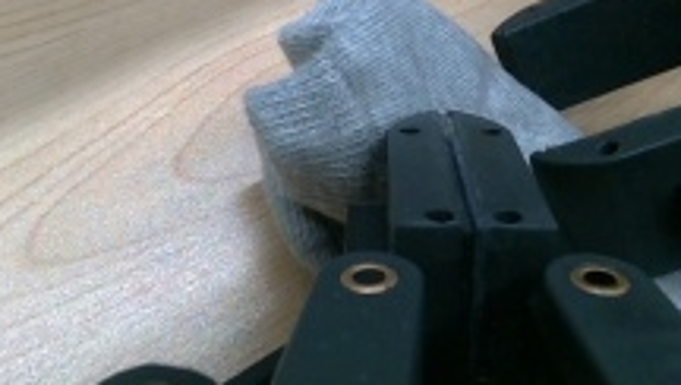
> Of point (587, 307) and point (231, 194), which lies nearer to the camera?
point (587, 307)
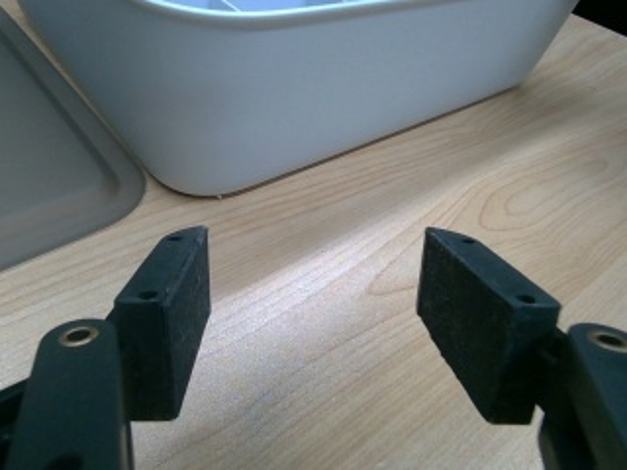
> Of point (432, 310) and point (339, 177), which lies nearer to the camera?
point (432, 310)
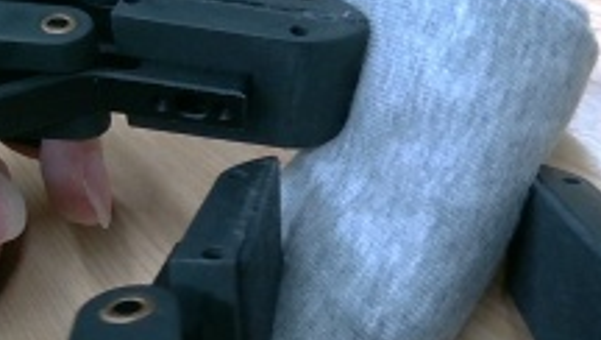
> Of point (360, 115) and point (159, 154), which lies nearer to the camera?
point (360, 115)
